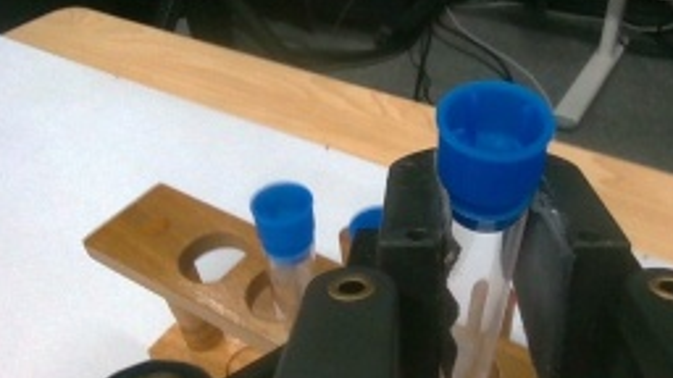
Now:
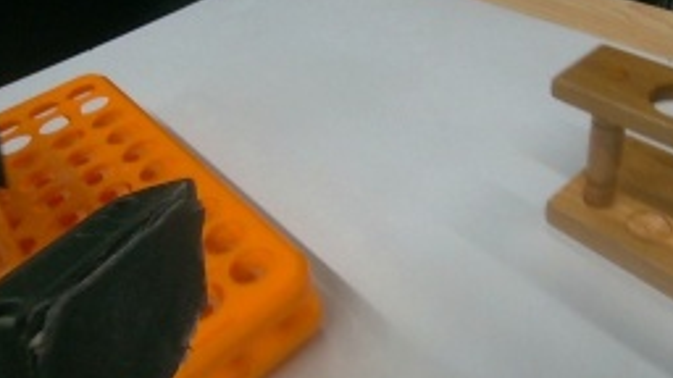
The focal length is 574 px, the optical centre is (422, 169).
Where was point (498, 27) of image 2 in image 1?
[158, 120]
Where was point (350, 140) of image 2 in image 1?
out of view
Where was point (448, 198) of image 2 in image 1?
[48, 355]
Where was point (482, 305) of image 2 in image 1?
out of view
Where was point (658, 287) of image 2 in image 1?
out of view
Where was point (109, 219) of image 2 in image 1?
on the gripper
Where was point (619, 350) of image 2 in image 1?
out of view
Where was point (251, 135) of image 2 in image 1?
out of view
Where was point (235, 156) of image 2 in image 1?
out of view
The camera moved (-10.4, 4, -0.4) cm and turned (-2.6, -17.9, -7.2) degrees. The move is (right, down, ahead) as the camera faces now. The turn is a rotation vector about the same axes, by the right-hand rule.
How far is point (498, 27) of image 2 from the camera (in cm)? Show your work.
Same point in image 1: (158, 120)
Lens distortion: small
Corrected for the turn = (158, 120) rotated by (2.6, 17.9, 7.2) degrees = (361, 79)
Shift in x = 361 − 498 = -137 px
Pixels from centre = 361 − 422 = -61 px
Depth = (focal length × move right − pixels from centre × move ahead) ÷ shift = (574 × (-10.4) − (-61) × (-0.4)) ÷ (-137) = (-5969.6 − 24.4) ÷ (-137) = -5994 ÷ (-137) = 43.8 cm
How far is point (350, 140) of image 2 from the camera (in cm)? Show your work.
Same point in image 1: out of view, so can't triangulate
Depth ≈ 35.4 cm
